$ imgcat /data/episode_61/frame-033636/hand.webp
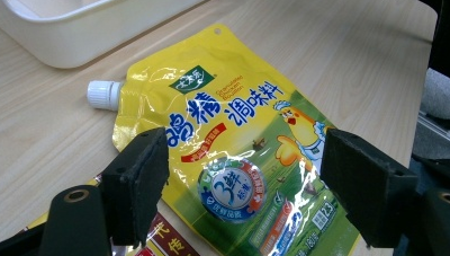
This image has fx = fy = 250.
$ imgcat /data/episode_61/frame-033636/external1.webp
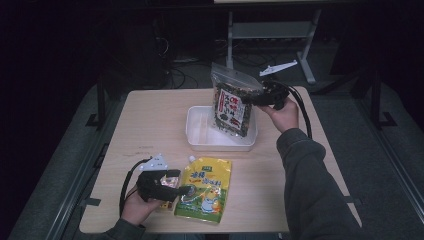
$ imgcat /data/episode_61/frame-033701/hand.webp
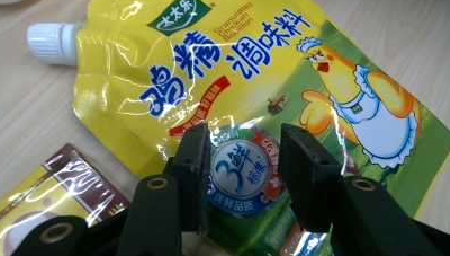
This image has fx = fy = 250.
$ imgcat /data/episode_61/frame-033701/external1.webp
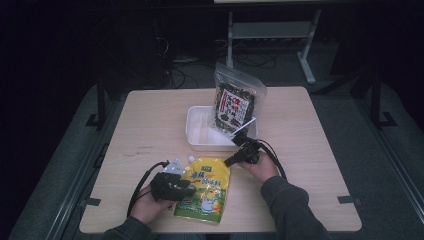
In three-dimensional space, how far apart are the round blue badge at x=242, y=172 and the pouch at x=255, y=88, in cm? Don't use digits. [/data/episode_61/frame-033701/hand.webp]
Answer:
Four centimetres
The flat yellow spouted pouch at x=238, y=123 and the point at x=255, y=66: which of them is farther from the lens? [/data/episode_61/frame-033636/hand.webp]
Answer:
The point at x=255, y=66
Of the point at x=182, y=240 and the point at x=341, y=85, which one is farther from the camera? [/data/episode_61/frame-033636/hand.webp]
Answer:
The point at x=341, y=85
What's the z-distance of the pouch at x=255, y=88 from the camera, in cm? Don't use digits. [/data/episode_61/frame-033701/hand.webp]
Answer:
Twelve centimetres
